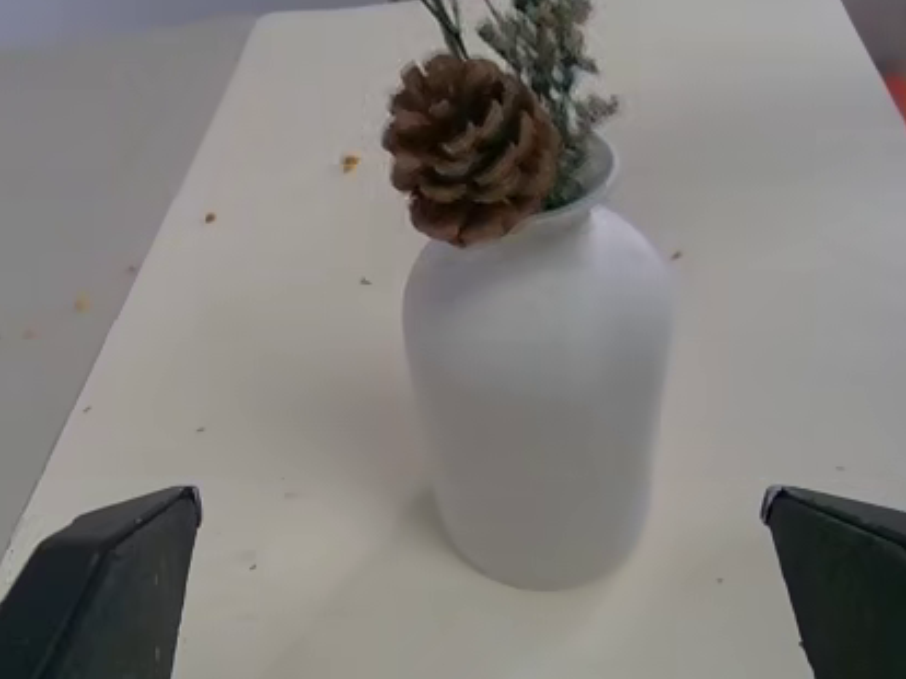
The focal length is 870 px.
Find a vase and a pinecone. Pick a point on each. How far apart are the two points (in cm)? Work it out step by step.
Vase: at (539, 329), depth ≈ 21.0 cm
Pinecone: at (471, 136), depth ≈ 17.0 cm
Gap in the image plane ≈ 3.8 cm
Depth gap = 21.0 - 17.0 = 4.0 cm
Distance = √(gap in the image plane² + depth gap²) = √(3.8² + 4.0²) = 5.5 cm
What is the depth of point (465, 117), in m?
0.172
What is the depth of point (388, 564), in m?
0.300
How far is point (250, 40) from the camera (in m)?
0.592
